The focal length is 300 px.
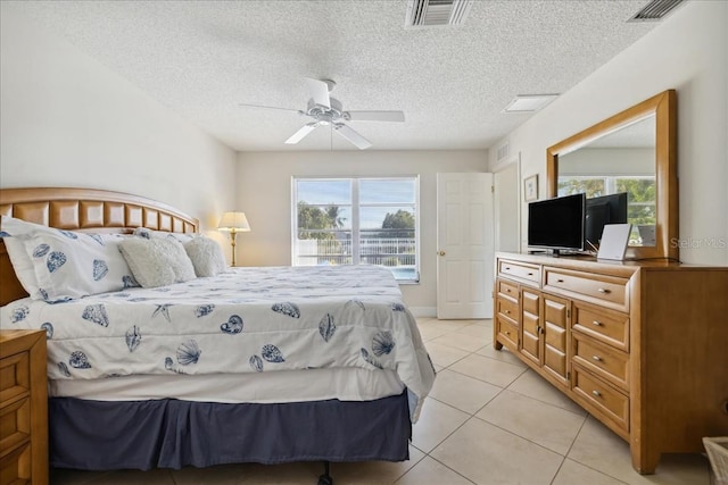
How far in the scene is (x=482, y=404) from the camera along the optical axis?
2.03m

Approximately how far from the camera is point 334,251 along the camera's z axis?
181 inches

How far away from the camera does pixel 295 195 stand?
179 inches

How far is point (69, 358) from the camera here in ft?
4.36

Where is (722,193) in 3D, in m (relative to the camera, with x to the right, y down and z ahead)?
(1.80, -0.24, 1.50)

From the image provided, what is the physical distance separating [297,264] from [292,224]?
60 cm

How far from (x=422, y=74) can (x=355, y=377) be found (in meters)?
2.23

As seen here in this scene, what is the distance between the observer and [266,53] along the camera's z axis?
6.80 ft

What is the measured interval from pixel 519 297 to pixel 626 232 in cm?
95

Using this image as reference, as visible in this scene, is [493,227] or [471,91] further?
[493,227]

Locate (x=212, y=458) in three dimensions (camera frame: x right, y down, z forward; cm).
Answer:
(-69, 98, 135)

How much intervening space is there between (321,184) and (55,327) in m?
3.56

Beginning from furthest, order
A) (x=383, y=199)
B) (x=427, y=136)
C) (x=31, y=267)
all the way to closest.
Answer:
1. (x=383, y=199)
2. (x=427, y=136)
3. (x=31, y=267)

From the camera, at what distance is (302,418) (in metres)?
1.34

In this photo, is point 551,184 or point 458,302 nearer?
point 551,184

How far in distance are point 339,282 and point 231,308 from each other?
32.5 inches

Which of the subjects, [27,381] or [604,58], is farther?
[604,58]

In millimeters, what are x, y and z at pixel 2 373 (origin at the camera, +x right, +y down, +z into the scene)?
(-1365, 494, 1135)

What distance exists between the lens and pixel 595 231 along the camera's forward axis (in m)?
2.26

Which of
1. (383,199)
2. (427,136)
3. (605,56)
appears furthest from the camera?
(383,199)

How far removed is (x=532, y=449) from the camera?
5.26 feet

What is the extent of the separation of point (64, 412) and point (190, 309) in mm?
743

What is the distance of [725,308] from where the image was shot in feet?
4.65
